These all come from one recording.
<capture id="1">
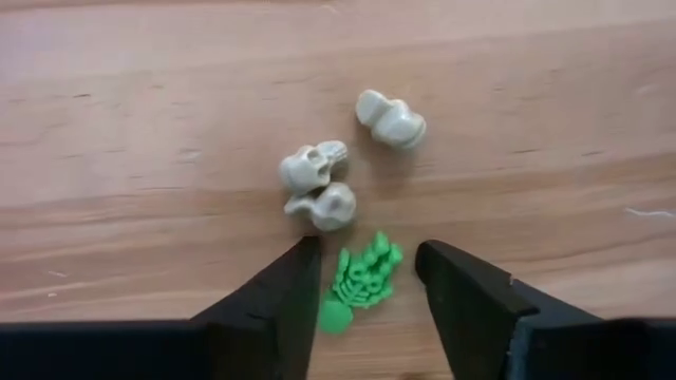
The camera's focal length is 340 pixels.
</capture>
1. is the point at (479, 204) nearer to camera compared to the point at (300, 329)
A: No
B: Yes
A
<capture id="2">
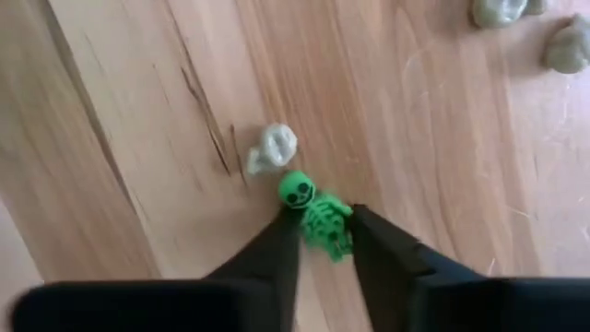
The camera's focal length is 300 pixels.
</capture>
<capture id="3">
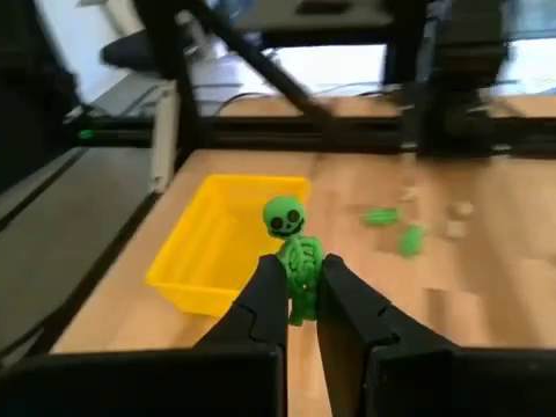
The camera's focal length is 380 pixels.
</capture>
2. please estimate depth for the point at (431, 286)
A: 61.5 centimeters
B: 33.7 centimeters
B
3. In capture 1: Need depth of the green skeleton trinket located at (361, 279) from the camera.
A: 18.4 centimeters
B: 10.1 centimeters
B
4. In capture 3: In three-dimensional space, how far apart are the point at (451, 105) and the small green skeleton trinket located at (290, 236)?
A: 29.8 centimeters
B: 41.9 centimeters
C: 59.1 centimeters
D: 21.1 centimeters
B
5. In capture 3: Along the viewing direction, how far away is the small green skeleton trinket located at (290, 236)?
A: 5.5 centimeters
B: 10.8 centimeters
B
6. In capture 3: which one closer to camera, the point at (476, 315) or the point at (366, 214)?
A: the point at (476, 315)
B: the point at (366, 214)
A
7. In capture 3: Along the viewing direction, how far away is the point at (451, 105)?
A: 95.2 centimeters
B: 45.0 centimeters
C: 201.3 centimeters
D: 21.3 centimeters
B
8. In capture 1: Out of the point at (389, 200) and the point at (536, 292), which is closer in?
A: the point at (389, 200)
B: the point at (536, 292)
B
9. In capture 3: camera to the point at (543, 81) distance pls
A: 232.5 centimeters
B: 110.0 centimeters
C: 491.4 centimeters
A
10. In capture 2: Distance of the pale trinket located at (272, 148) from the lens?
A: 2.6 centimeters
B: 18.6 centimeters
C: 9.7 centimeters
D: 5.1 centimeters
C
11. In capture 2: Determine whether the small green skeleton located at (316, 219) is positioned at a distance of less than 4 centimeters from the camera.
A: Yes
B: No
B
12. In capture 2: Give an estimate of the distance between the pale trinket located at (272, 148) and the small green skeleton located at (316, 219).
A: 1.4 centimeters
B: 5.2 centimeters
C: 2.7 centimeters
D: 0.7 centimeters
C
